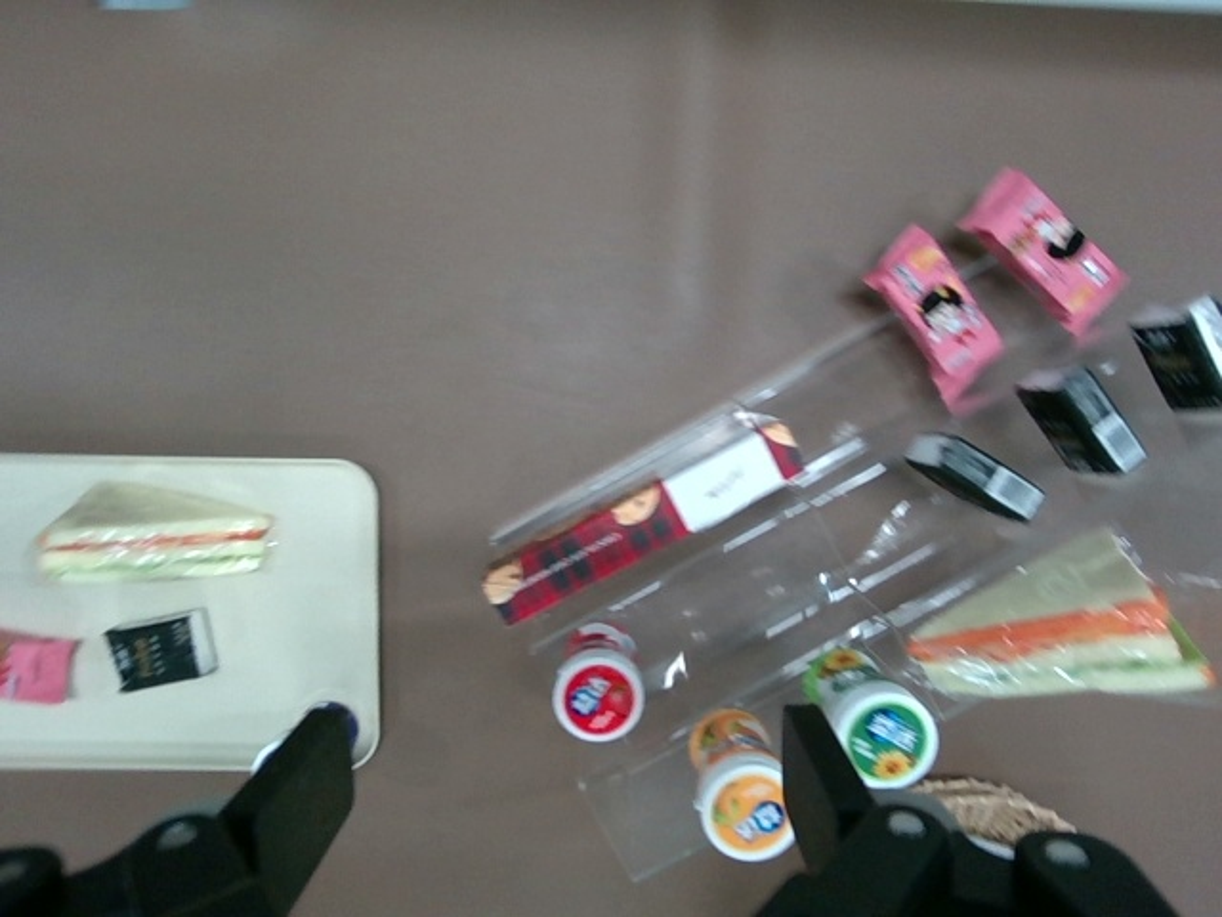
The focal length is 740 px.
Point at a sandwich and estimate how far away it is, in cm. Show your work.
Location: (121, 533)
Opposite edges: (155, 488), (155, 577)
Size in pixels = 577 - 488 = 89 px
Physical size ≈ 7.6 cm
Distance = focal length · physical size / size in pixels = 740 · 7.6 / 89 = 63.2 cm
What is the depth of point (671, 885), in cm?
63.7
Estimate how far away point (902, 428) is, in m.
0.613
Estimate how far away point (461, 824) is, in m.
0.633
